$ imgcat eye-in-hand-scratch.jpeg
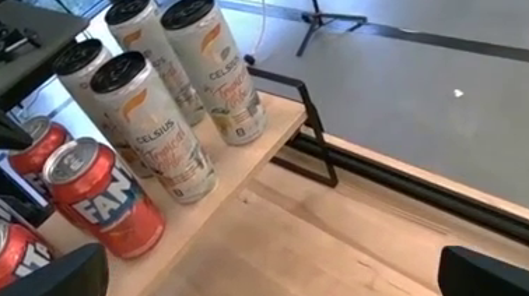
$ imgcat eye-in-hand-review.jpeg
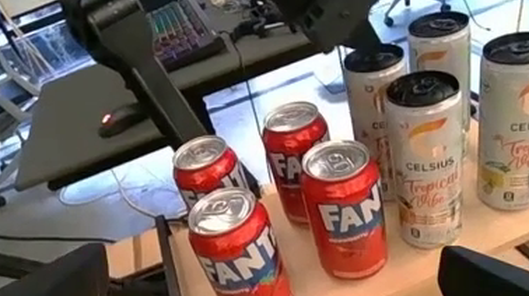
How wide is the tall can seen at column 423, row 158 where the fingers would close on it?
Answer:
56 mm
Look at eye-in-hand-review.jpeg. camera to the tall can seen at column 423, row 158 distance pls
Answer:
358 mm
